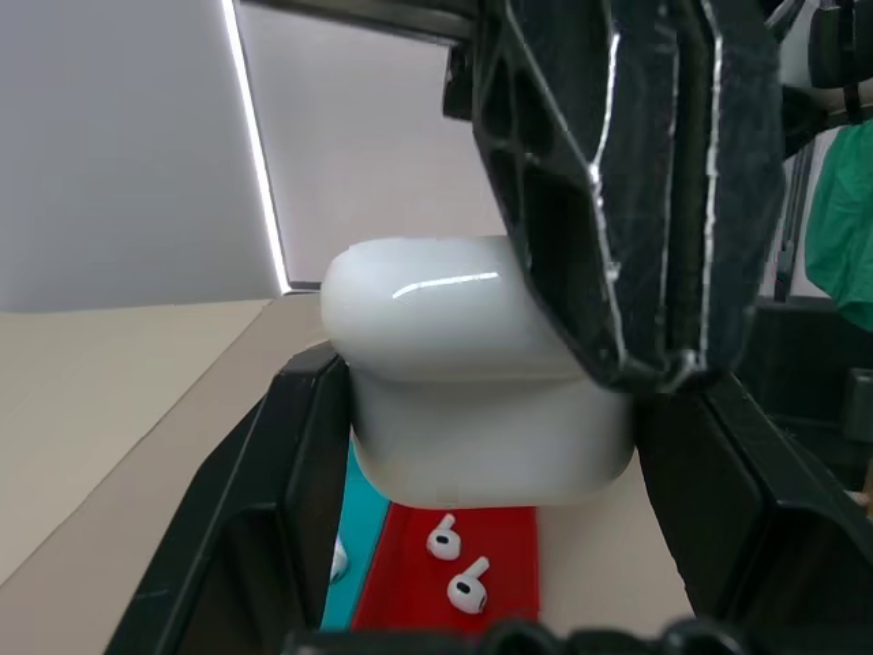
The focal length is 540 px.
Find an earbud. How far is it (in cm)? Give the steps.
Pixel: (468, 594)
Edges: (465, 611), (469, 567)
Span in pixels = sqrt((469 - 465)**2 + (611 - 567)**2) = 44 px
Physical span ~ 2.1 cm
Depth = focal length * physical span / span in pixels = 540 * 2.1 / 44 = 25.8 cm
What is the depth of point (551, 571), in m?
0.258
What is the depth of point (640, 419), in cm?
9.0
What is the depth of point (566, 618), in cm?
23.3
